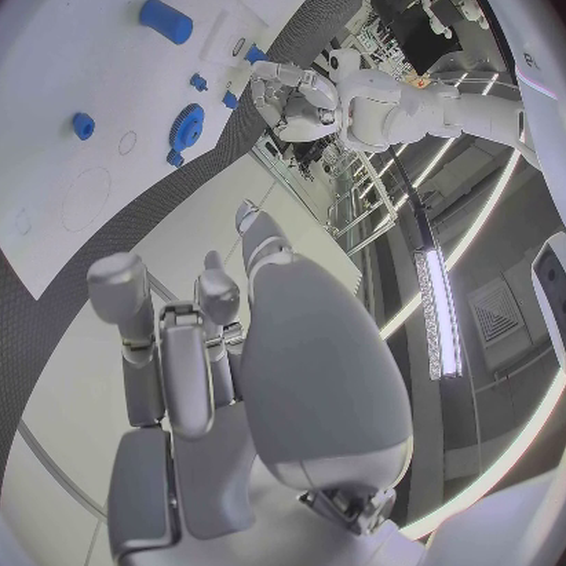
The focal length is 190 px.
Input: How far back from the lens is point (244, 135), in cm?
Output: 53.0
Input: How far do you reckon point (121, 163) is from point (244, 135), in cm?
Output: 47.7
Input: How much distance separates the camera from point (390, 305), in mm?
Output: 2399
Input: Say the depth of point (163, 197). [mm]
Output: 330
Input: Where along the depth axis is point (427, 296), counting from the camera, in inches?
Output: 22.4
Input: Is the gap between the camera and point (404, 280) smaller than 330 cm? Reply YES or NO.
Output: YES
